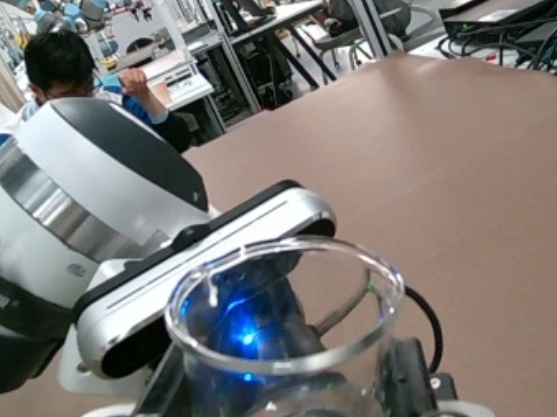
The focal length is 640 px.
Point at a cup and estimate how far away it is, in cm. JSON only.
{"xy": [279, 325], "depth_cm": 16.7}
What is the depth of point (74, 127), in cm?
30.1
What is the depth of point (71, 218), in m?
0.293
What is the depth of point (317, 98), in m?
1.362
